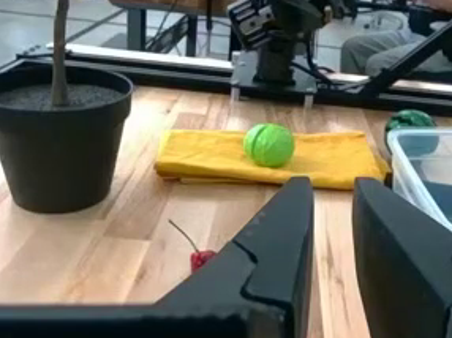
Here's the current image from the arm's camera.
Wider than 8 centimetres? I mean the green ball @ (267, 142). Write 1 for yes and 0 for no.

0

